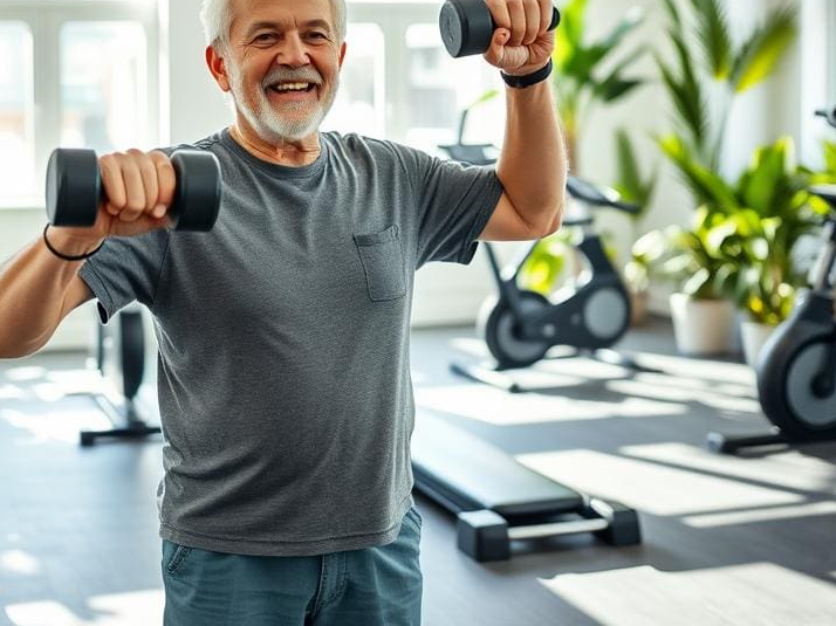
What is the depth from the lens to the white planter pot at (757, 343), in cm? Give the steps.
Edges: (752, 321), (752, 368)
Actual size across the view ≈ 23.0 cm
Apparent size = 368 - 321 = 47 px
Focal length ≈ 1310 px
Depth = focal length × actual size / apparent size = 1310 × 23.0 / 47 = 641.1 cm
